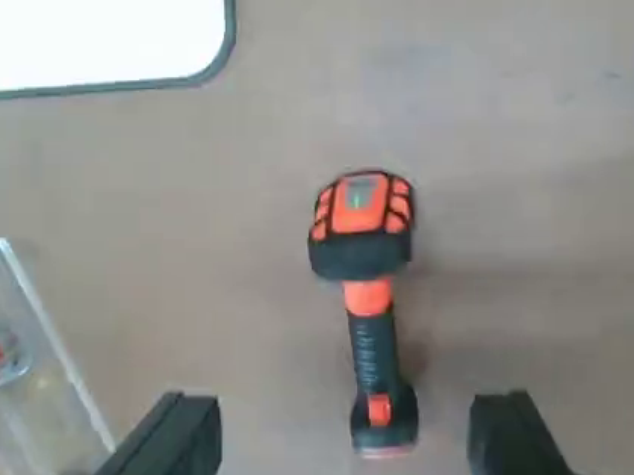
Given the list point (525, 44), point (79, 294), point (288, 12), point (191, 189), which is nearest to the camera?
point (525, 44)

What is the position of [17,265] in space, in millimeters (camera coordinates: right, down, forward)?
(-253, 23, 529)

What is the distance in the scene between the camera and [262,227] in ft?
1.577

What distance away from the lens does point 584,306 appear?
43.5 centimetres

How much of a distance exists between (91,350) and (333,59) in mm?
319

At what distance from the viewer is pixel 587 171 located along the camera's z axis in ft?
1.385

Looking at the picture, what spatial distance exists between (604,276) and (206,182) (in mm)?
323

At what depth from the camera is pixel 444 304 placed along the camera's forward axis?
45.7cm

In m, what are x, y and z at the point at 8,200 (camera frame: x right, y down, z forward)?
(-0.258, -0.032, 0.524)

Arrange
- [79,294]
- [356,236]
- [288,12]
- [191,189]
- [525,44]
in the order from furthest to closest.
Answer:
1. [79,294]
2. [191,189]
3. [288,12]
4. [525,44]
5. [356,236]

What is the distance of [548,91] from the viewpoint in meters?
0.421

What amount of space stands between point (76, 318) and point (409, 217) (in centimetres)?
30.4

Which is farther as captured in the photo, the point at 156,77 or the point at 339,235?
the point at 156,77

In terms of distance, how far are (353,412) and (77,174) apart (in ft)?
0.976

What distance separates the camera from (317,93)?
0.458 metres

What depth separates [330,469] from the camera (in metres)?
0.494

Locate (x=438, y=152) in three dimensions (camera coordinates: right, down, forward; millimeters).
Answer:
(94, -66, 444)

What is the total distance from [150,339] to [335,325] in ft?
0.520

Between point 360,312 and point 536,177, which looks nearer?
point 360,312

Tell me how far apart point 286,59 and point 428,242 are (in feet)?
0.596

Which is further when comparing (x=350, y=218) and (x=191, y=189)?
(x=191, y=189)

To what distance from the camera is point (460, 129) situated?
0.438m

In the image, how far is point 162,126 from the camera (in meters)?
0.488
